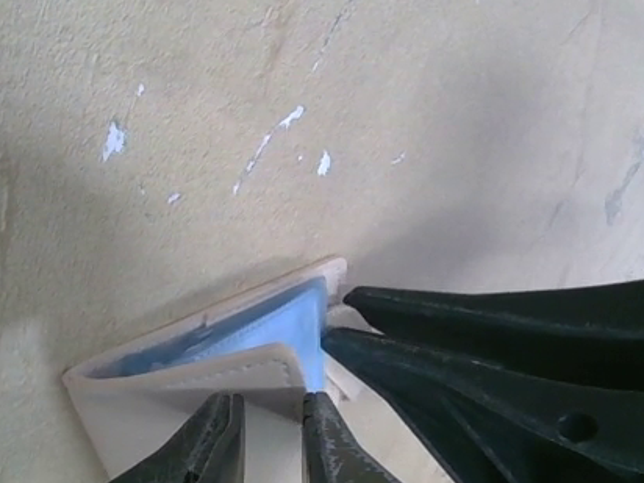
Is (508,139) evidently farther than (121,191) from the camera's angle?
Yes

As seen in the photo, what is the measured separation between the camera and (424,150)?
0.237 m

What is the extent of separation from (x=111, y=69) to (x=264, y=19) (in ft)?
0.140

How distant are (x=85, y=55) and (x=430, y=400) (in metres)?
0.134

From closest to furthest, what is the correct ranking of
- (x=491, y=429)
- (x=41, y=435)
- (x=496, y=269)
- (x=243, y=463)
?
(x=243, y=463), (x=41, y=435), (x=491, y=429), (x=496, y=269)

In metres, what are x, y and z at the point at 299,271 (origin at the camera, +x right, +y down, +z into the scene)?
(-0.007, 0.010, 0.210)

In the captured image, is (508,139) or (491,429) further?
(508,139)

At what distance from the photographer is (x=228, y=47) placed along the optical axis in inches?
6.33

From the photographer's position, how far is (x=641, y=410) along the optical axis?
0.154 metres

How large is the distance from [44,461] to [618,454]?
5.44 inches

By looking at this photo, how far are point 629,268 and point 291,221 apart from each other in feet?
1.221

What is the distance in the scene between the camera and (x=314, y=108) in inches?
7.46

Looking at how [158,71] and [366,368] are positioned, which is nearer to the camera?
[158,71]

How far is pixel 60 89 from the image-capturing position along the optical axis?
0.134 meters

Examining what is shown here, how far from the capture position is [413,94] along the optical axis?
22.0 centimetres

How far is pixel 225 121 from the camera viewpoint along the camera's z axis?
0.550 ft

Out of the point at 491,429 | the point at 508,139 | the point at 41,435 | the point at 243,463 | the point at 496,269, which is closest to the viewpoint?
the point at 243,463

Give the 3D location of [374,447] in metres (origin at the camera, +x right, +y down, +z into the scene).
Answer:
(0.024, 0.093, 0.298)

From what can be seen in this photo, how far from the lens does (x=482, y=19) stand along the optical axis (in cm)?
23.4

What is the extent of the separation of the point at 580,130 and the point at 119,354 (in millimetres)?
253

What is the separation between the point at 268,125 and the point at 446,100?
8.3 cm

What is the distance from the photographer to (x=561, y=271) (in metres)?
0.387

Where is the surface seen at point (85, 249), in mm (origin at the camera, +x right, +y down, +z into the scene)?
(-54, 2, 151)
